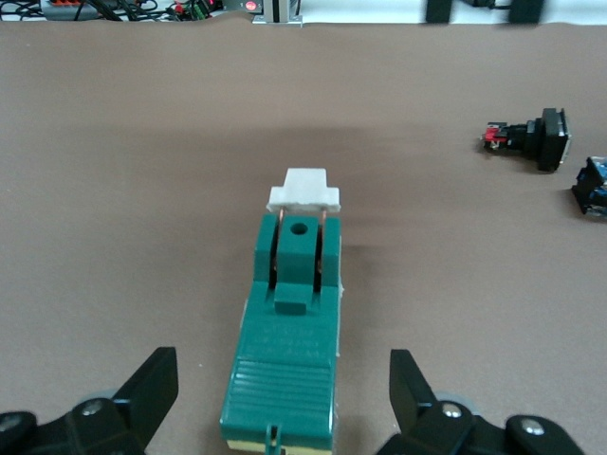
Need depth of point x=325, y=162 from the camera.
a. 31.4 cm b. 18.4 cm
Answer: a.
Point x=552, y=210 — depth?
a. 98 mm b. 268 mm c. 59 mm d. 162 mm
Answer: b.
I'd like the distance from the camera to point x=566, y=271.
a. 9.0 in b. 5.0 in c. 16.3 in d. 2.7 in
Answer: a.
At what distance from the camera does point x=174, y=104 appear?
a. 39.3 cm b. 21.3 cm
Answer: a.
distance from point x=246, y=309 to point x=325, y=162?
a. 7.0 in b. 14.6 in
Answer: a.
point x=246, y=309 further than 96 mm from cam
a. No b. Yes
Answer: b.
